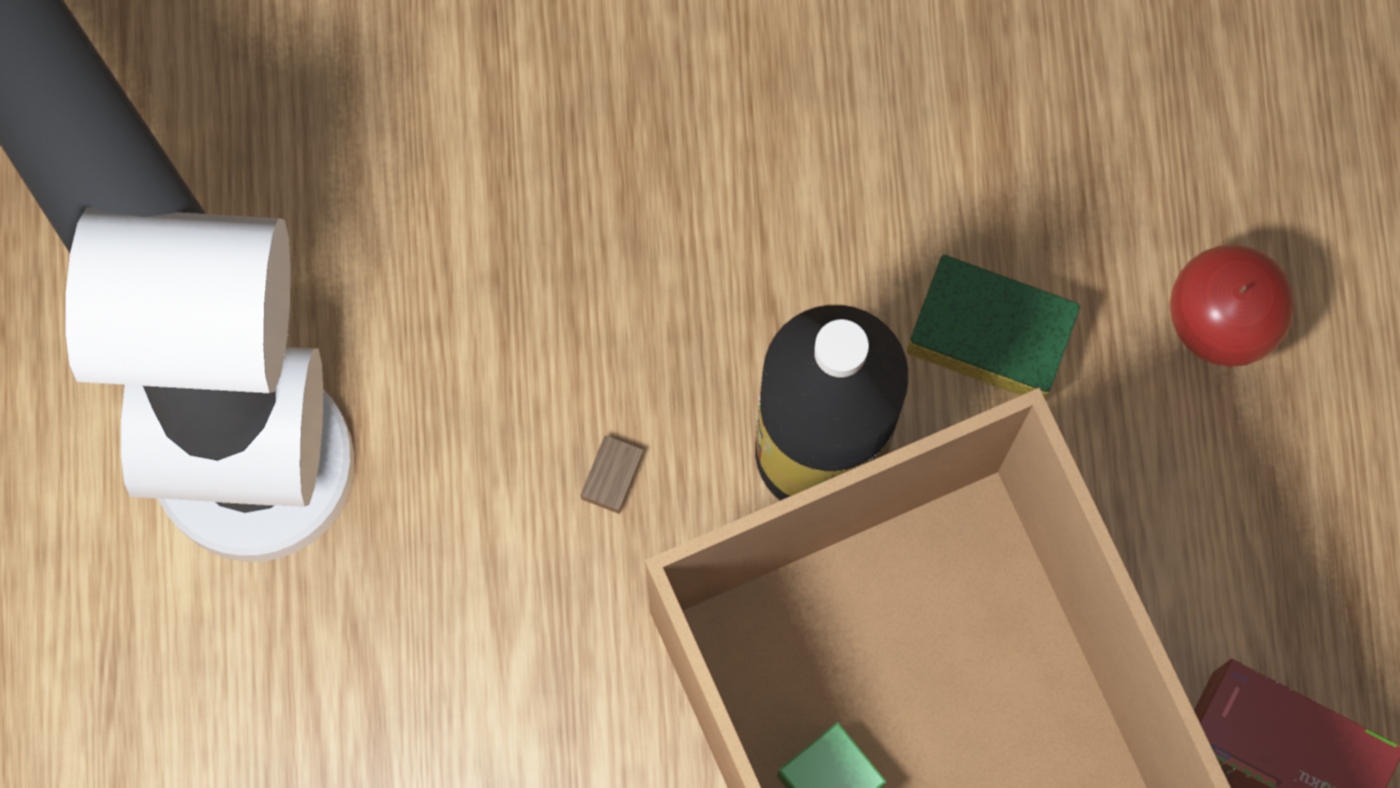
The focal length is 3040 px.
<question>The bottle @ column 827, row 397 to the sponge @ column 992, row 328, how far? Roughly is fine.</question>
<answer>0.3 metres.</answer>
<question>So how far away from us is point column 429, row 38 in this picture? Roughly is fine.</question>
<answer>2.1 metres.</answer>
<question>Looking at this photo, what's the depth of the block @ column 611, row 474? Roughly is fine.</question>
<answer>2.0 metres.</answer>
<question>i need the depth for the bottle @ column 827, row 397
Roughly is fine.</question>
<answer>1.8 metres.</answer>
